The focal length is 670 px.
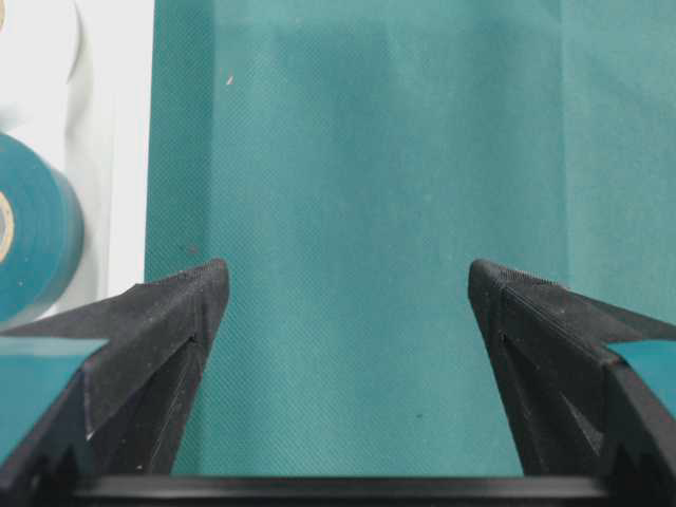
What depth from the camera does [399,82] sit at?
256 millimetres

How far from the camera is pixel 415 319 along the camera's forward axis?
9.59 inches

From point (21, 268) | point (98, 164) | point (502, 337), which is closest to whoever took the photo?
point (502, 337)

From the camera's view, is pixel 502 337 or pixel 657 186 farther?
pixel 657 186

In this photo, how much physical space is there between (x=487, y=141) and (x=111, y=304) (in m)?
0.171

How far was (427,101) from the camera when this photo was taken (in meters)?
0.255

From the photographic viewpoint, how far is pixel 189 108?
0.831 feet

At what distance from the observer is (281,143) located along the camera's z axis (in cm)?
25.2

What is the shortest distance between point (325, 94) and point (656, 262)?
0.453 ft

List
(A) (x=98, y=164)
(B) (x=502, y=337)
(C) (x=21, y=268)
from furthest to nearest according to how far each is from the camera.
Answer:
1. (A) (x=98, y=164)
2. (C) (x=21, y=268)
3. (B) (x=502, y=337)

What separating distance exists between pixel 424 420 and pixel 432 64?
133 mm

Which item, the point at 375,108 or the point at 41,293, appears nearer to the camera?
the point at 41,293

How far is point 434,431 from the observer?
238 millimetres

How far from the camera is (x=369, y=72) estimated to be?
0.841 feet

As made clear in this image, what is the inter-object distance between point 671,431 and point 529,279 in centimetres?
6.0

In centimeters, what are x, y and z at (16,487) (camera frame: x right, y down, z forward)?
(-3.9, 3.0, 8.3)

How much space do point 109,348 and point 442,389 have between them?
160 millimetres

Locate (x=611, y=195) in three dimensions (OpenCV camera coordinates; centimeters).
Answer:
(10.6, -2.0, 25.1)

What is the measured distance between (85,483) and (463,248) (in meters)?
0.178

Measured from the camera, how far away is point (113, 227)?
20.1 cm

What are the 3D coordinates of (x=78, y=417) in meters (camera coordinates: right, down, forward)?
(-0.035, 0.024, 0.094)

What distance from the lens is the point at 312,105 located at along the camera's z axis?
0.834ft

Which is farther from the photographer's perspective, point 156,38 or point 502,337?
point 156,38
